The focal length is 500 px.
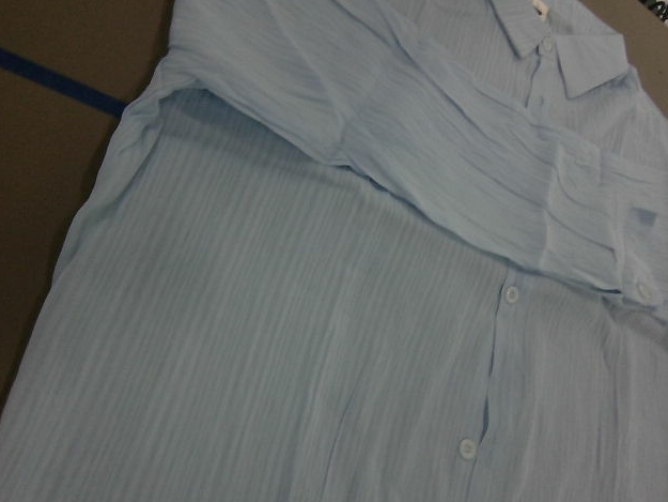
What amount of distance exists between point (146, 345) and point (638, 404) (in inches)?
15.06

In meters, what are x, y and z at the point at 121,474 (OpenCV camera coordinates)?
(-0.096, 0.101, 0.223)

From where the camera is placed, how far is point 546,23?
46.2cm

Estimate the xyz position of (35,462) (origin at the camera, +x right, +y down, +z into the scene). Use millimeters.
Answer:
(-126, 90, 209)

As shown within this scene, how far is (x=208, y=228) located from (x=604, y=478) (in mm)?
335

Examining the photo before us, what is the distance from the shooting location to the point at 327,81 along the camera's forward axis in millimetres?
324

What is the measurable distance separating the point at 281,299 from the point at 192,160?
0.296 ft

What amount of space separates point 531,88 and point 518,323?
20.7 cm

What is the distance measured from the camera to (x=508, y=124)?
39.9 centimetres

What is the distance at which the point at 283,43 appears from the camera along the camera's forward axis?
31.8 cm

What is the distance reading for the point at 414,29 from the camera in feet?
1.227

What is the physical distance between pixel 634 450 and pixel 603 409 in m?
0.044

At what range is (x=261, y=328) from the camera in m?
0.269

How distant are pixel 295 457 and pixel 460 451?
11.2 cm

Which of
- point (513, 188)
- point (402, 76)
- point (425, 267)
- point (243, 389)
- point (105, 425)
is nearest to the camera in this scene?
point (105, 425)

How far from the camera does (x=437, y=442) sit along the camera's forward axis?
0.303m

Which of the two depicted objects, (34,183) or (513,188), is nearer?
(34,183)

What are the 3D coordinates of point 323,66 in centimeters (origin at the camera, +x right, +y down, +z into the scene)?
(-0.7, -12.1, 32.7)

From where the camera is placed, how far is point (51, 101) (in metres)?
0.246

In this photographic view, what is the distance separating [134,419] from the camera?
0.231 m

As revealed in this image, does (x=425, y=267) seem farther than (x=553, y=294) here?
No

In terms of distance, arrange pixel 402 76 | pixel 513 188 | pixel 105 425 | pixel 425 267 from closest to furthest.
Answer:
pixel 105 425
pixel 425 267
pixel 402 76
pixel 513 188

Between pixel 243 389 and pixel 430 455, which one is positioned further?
pixel 430 455
